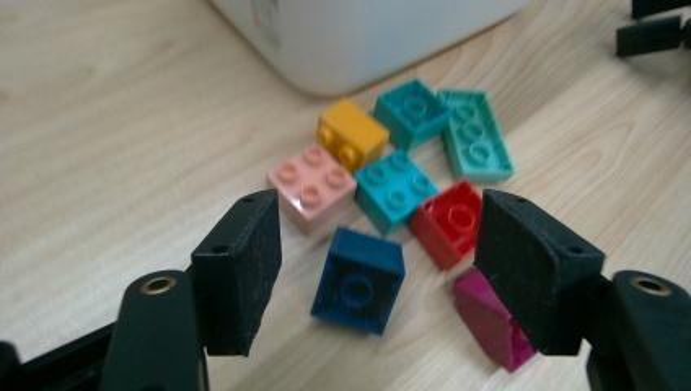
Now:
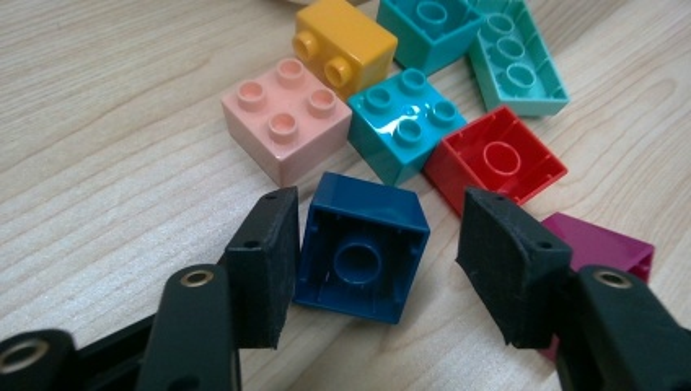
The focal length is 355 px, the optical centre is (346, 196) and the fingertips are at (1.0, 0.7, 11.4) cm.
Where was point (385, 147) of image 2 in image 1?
[380, 209]
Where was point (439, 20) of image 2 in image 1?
[420, 112]
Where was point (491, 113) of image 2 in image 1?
[455, 184]
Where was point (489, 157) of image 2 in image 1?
[453, 217]
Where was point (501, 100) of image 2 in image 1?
[464, 172]
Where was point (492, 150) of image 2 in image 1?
[455, 212]
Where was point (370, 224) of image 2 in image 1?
[366, 267]
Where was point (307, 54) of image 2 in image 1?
[325, 142]
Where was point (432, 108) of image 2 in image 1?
[413, 181]
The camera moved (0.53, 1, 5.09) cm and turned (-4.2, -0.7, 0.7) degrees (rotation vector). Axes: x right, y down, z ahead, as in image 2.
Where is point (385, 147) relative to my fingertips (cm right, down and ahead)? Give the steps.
In image 1: (380, 209)
Lens distortion: small
With the camera's turn undone = (380, 209) rotated by (4.2, 0.7, -0.7) degrees = (384, 183)
Shift in y = 183 - 147 = 36 px
Pixels from centre = 183 - 196 = -13 px
Depth = (focal length × move down - pixels from centre × move ahead) / shift = (355 × 1 - (-13) × 5.09) / 36 = (355 - (-66.17)) / 36 = 421.17 / 36 = 11.7 cm
Right of the camera = (x - centre x) × depth / focal length = (385 - 346) × 11.7 / 355 = 1.3 cm
Down from the camera = (y - centre y) × depth / focal length = (147 - 196) × 11.7 / 355 = -1.6 cm
Offset = (right, down, depth) - fingertips = (1.3, -1.6, 11.7) - (1.0, 0.7, 11.4) = (0.3, -2.3, 0.3) cm
Is that point where the fingertips would close? no
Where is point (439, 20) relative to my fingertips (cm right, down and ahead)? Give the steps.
In image 1: (420, 112)
Lens distortion: small
With the camera's turn undone = (420, 112) rotated by (4.2, 0.7, -0.7) degrees = (425, 83)
Shift in y = 83 - 20 = 63 px
Pixels from centre = 83 - 196 = -113 px
Depth = (focal length × move down - pixels from centre × move ahead) / shift = (355 × 1 - (-113) × 5.09) / 63 = (355 - (-575.17)) / 63 = 930.17 / 63 = 14.8 cm
Right of the camera = (x - centre x) × depth / focal length = (439 - 346) × 14.8 / 355 = 3.9 cm
Down from the camera = (y - centre y) × depth / focal length = (20 - 196) × 14.8 / 355 = -7.3 cm
Offset = (right, down, depth) - fingertips = (3.9, -7.3, 14.8) - (1.0, 0.7, 11.4) = (2.9, -8.0, 3.4) cm
Is that point where the fingertips would close? no
